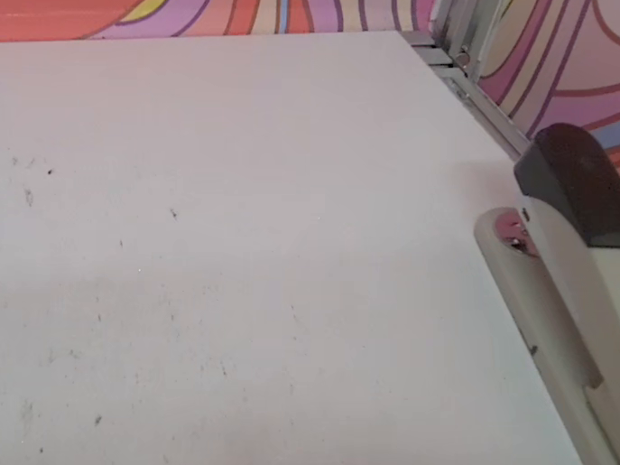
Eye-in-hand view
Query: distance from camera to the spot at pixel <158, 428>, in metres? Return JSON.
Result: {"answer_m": 0.215}
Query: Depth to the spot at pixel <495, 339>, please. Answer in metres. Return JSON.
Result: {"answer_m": 0.279}
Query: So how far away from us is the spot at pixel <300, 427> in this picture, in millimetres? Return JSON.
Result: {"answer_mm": 228}
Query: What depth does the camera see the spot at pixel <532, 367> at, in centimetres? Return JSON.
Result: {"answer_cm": 27.2}
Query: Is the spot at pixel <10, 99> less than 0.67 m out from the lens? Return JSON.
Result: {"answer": true}
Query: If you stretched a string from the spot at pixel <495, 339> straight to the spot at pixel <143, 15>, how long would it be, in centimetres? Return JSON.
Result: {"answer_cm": 33.4}
